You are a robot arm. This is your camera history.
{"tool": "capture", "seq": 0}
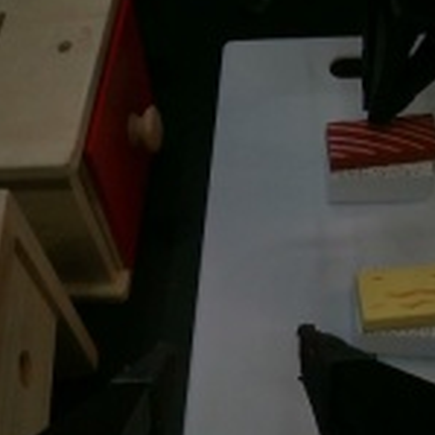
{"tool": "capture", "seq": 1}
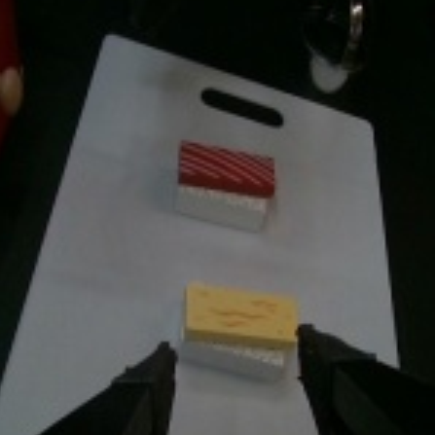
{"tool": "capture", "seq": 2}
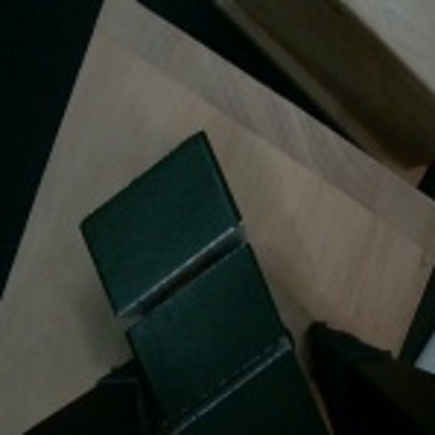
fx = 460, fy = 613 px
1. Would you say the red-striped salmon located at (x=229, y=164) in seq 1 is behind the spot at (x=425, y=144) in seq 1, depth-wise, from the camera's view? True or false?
false
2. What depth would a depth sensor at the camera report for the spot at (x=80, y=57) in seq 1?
16 inches
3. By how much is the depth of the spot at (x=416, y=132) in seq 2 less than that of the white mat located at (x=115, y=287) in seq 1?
4 inches
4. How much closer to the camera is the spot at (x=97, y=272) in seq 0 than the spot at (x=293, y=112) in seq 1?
5 inches
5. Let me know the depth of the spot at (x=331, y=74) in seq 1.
17 inches
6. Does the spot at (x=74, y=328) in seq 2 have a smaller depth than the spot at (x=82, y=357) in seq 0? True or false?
true
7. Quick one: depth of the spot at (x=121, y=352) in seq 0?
11 inches
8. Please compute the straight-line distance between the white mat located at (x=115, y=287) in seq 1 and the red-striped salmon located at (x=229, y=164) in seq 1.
4 inches
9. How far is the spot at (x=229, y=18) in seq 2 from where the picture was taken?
10 inches
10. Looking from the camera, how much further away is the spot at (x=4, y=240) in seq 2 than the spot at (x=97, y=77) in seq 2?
5 inches
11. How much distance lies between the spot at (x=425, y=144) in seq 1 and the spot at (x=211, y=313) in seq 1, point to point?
11 inches
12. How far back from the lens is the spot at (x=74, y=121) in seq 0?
10 inches
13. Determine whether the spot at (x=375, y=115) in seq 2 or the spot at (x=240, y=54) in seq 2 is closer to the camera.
the spot at (x=375, y=115) in seq 2
